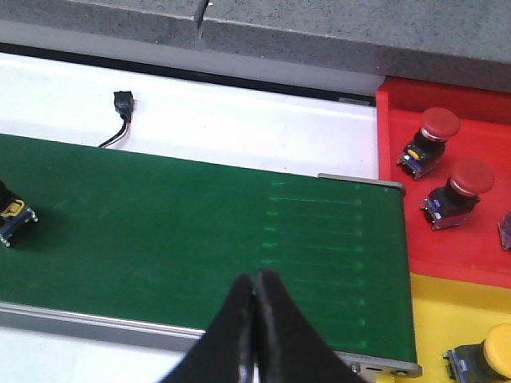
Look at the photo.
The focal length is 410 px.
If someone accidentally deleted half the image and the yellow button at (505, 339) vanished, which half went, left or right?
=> right
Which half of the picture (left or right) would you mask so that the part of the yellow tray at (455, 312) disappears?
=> right
